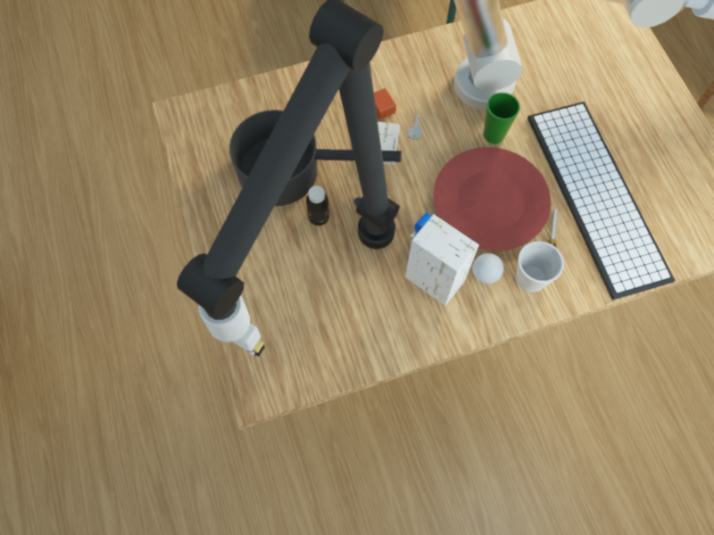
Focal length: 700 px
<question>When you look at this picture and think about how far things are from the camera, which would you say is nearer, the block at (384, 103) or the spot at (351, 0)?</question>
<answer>I'd say the block at (384, 103).</answer>
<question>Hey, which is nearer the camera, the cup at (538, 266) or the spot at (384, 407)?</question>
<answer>The cup at (538, 266) is in front.</answer>
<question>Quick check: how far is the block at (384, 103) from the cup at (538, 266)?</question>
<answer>Best guess: 1.5 ft.</answer>
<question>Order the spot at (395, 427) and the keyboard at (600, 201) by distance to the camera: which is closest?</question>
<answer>That would be the keyboard at (600, 201).</answer>
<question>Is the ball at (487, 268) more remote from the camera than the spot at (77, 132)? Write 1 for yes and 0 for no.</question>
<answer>0</answer>
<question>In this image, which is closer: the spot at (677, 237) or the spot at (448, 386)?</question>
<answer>The nearer one is the spot at (677, 237).</answer>
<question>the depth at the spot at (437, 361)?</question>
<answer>The camera is 4.3 ft from the spot at (437, 361).</answer>
